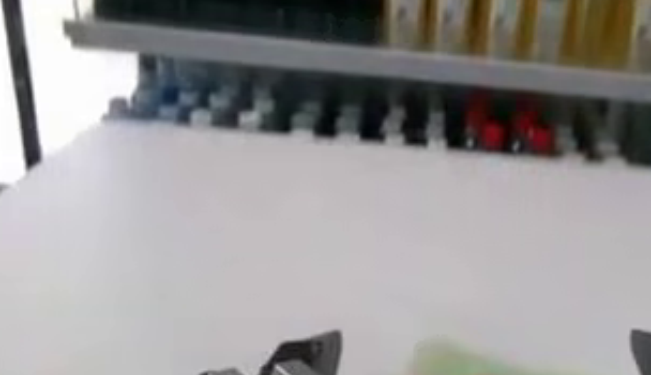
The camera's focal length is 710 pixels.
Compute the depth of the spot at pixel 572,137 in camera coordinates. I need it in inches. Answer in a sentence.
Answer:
Relative to the camera, the spot at pixel 572,137 sits at a depth of 46.5in.
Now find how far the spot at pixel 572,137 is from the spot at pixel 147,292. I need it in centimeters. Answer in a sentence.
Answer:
The real-world distance between the spot at pixel 147,292 and the spot at pixel 572,137 is approximately 96.4cm.
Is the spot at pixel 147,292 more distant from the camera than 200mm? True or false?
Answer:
True.
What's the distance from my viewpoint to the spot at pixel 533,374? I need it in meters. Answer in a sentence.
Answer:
The distance between the lens and the spot at pixel 533,374 is 0.325m.
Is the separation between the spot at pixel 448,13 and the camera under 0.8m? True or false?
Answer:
False.
